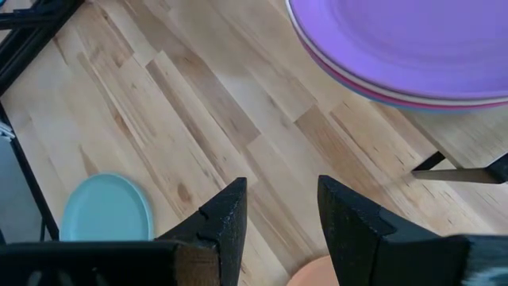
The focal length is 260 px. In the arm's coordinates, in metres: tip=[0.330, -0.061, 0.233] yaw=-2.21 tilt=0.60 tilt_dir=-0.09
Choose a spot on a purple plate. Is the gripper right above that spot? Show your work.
Purple plate: pixel (413, 40)
Where the gripper would land: (329, 183)
Offset right in the picture: about 0.067 m
Offset up in the picture: about 0.087 m
Picture right, in the arm's axes = (cos(yaw), sin(yaw)) = (cos(-2.21), sin(-2.21)) = (-0.597, -0.803)
Picture up, in the arm's axes = (-sin(yaw), cos(yaw)) = (0.803, -0.597)
Move = offset right * picture right + offset up * picture up = 0.067 * (-0.597, -0.803) + 0.087 * (0.803, -0.597) = (0.030, -0.106) m
New position = tip + move = (0.330, -0.061) + (0.030, -0.106) = (0.360, -0.167) m
Length of the move = sqrt(0.030^2 + (-0.106)^2) = 0.110 m
Lined up (within 0.02 m)? 0.110 >= 0.02, so no
